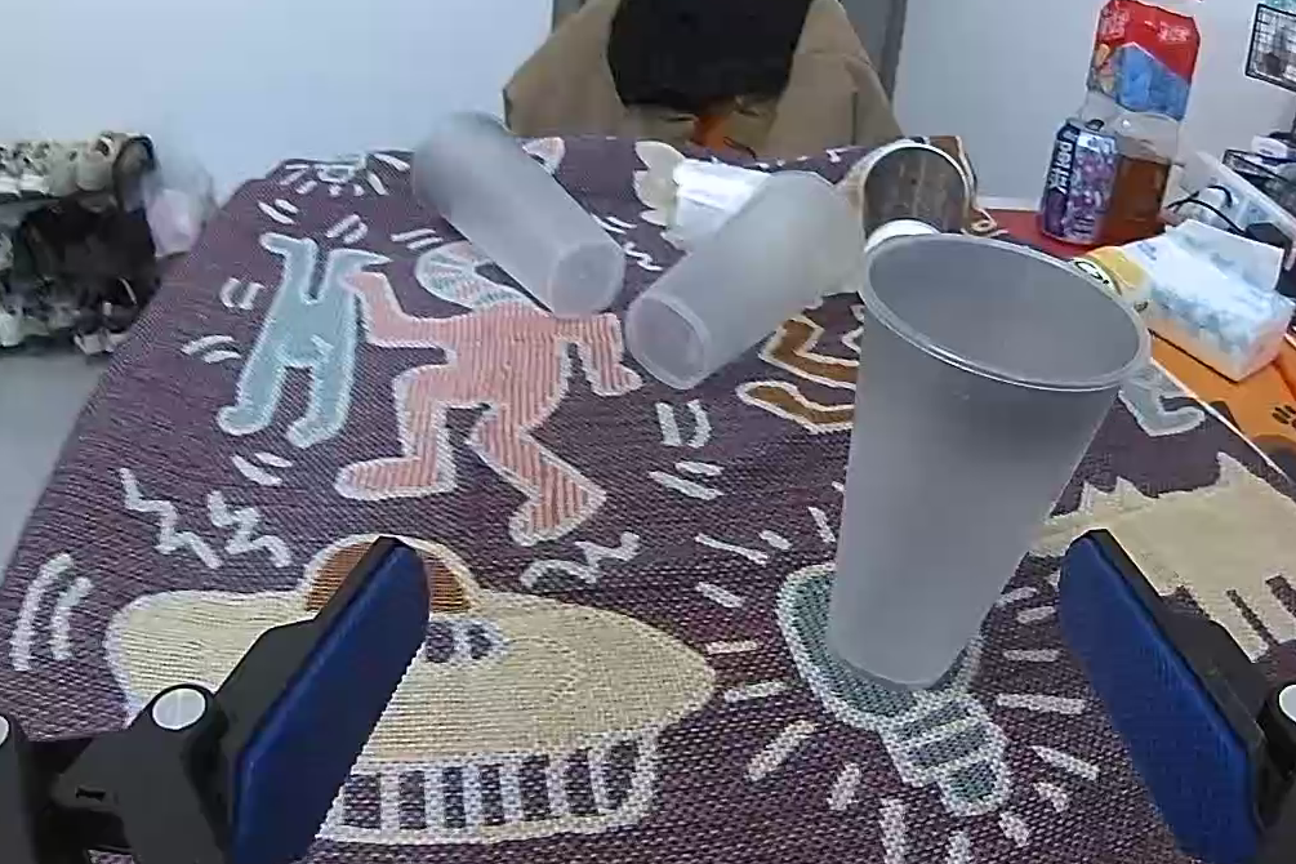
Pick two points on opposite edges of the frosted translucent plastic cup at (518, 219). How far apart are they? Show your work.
True size ≈ 6.8 cm
Endpoints: (484, 255), (556, 181)
Apparent size = √((556 − 484)² + (255 − 181)²) = 103 px
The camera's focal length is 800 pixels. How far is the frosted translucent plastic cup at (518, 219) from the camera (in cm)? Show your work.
Depth = focal length × true size / apparent size = 800 × 6.8 / 103 = 52.8 cm
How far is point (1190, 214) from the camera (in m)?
0.787
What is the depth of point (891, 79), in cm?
202.4
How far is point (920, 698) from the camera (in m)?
0.263
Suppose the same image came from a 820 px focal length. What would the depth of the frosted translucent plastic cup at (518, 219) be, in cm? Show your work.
Depth = focal length × true size / apparent size = 820 × 6.8 / 103 = 54.1 cm
